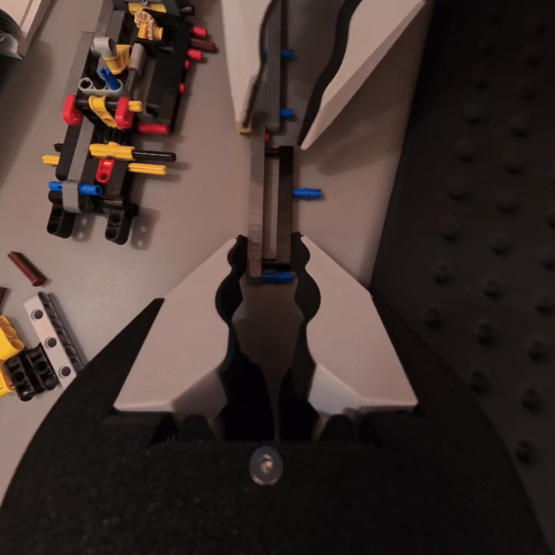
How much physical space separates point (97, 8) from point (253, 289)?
0.206 m

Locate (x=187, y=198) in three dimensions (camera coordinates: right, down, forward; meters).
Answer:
(-0.051, -0.045, 0.155)

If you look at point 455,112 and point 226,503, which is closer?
point 226,503

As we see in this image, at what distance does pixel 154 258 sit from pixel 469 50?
0.205 m

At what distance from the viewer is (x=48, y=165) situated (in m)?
0.155

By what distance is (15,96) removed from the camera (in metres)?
0.160

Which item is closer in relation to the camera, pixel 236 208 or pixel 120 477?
pixel 120 477

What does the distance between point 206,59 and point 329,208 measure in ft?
0.398

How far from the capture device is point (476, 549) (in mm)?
42

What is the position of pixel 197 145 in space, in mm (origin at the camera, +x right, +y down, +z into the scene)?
(-47, -78, 160)

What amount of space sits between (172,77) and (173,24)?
3.6 cm

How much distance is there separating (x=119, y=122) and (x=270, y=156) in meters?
0.078

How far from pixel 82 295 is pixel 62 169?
0.227ft

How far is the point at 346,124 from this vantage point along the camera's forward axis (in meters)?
0.164

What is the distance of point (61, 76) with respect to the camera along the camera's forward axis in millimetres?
163

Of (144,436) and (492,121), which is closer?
(144,436)

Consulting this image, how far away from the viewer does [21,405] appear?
0.137 m

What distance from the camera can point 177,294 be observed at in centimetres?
9.6

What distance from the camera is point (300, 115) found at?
16.4 centimetres

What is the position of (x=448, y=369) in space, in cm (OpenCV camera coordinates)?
(4.4, 2.3, 7.3)

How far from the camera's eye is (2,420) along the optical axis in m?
0.136
